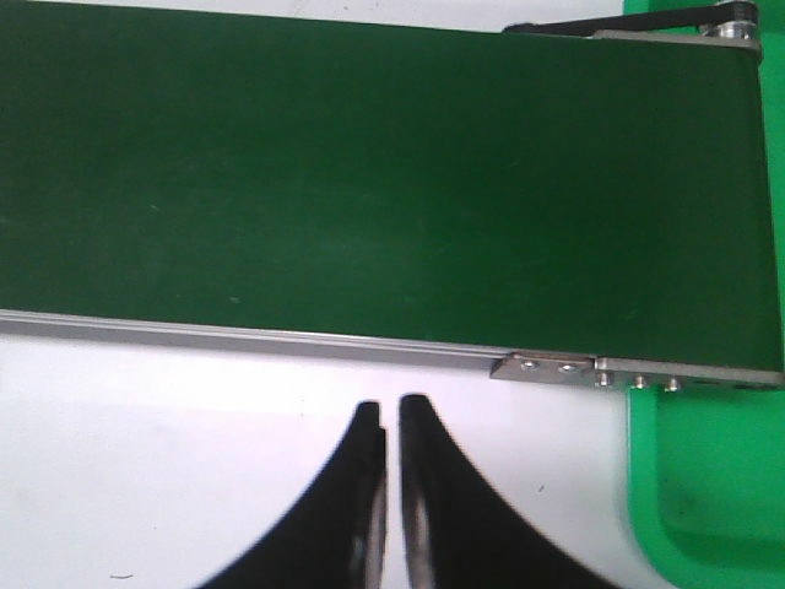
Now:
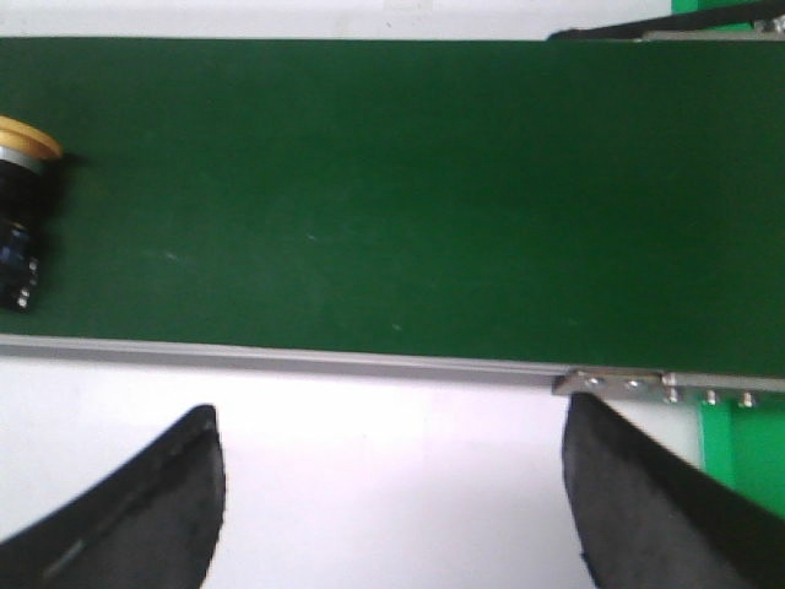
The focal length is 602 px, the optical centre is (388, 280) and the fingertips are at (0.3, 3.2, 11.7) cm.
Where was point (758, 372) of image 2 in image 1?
[690, 359]
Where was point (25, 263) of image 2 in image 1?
out of view
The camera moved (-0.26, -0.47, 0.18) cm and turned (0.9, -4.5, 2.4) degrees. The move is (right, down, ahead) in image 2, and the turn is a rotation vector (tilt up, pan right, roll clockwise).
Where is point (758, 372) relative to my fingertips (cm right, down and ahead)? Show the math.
Same point in image 1: (690, 359)
Lens distortion: small, but there's too little parallax to triangulate reliably
Depth by eye: about 23.7 cm
Right of the camera: about 14.4 cm
Down from the camera: about 3.6 cm
Offset = (right, down, depth) - fingertips = (14.4, 3.6, 23.7) - (0.3, 3.2, 11.7) = (14.1, 0.4, 12.0) cm
Would closing now pinch that exact spot? no
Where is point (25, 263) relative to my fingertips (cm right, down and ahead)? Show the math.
Same point in image 1: out of view, so can't triangulate
Depth by eye: about 26.7 cm
Right of the camera: about -15.9 cm
Down from the camera: about -0.8 cm
Offset = (right, down, depth) - fingertips = (-15.9, -0.8, 26.7) - (0.3, 3.2, 11.7) = (-16.2, -4.0, 15.0) cm
Would closing now pinch that exact spot? no
